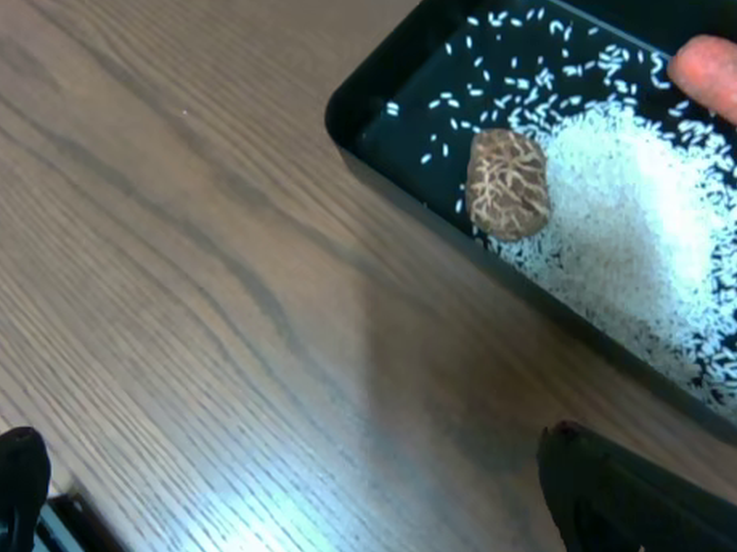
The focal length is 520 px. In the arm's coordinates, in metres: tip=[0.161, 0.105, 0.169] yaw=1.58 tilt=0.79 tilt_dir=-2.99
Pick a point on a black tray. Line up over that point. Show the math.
Black tray: pixel (649, 13)
Going straight down, the gripper lands at: (344, 446)
Offset right in the picture ≈ 0.176 m
Offset up in the picture ≈ 0.228 m
Picture right, in the arm's axes = (cos(yaw), sin(yaw)) = (cos(1.58), sin(1.58)) = (-0.009, 1.000)
Picture up, in the arm's axes = (-sin(yaw), cos(yaw)) = (-1.000, -0.009)
Move = offset right * picture right + offset up * picture up = 0.176 * (-0.009, 1.000) + 0.228 * (-1.000, -0.009) = (-0.230, 0.174) m
New position = tip + move = (0.161, 0.105) + (-0.230, 0.174) = (-0.069, 0.279) m
Distance to move = sqrt((-0.230)^2 + 0.174^2) = 0.288 m
Lined up to begin with (within 0.02 m)? 0.288 >= 0.02, so no
